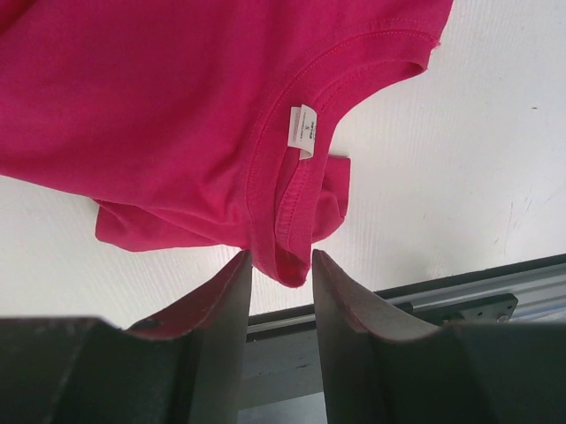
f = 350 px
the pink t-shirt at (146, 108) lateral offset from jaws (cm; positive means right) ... -7.6
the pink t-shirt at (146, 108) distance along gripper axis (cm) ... 8.8
